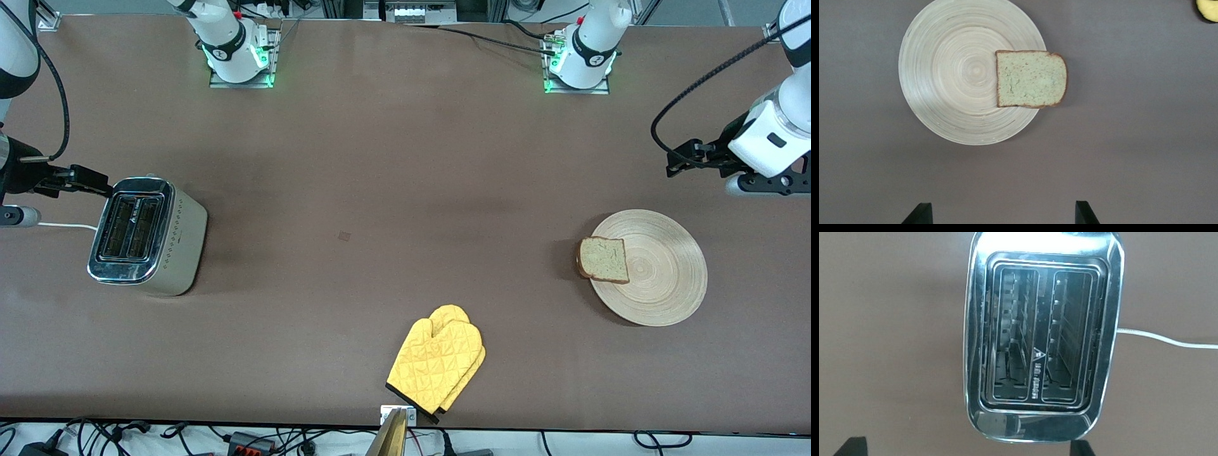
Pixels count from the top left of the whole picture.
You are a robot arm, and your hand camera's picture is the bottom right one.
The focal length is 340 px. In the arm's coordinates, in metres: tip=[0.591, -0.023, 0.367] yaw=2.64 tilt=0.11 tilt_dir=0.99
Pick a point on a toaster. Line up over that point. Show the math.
Toaster: at (1042, 335)
Spot straight below the gripper: (983, 340)
Error right in the picture ~ 0.059 m
Error up in the picture ~ 0.005 m
Picture right, in the arm's axes = (cos(yaw), sin(yaw)) = (cos(2.64), sin(2.64)) = (-0.877, 0.481)
Picture up, in the arm's axes = (-sin(yaw), cos(yaw)) = (-0.481, -0.877)
Move = error right * picture right + error up * picture up = 0.059 * (-0.877, 0.481) + 0.005 * (-0.481, -0.877) = (-0.054, 0.024) m
Goal = tip + move = (0.591, -0.023) + (-0.054, 0.024) = (0.537, 0.001) m
Length of the move = sqrt((-0.054)**2 + 0.024**2) = 0.059 m
Lined up before the move (within 0.02 m)? 0.059 >= 0.02, so no
